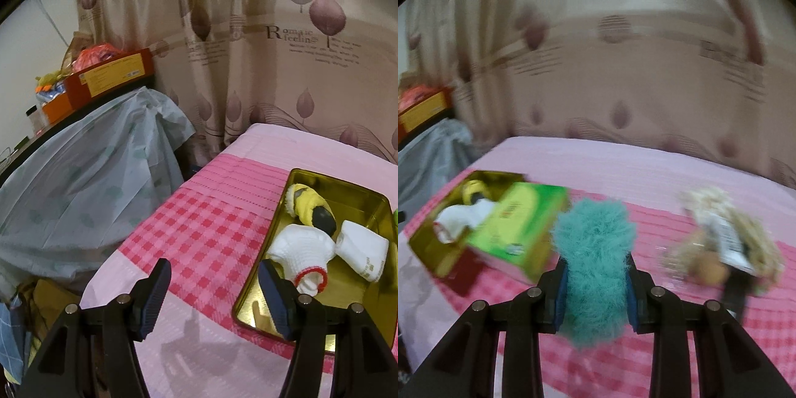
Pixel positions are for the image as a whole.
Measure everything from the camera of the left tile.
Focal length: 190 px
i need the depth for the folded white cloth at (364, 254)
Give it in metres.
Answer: roughly 0.151 m
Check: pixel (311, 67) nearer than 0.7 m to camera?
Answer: yes
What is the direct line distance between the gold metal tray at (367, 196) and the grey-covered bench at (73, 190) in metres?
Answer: roughly 0.773 m
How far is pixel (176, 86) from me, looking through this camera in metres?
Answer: roughly 0.634 m
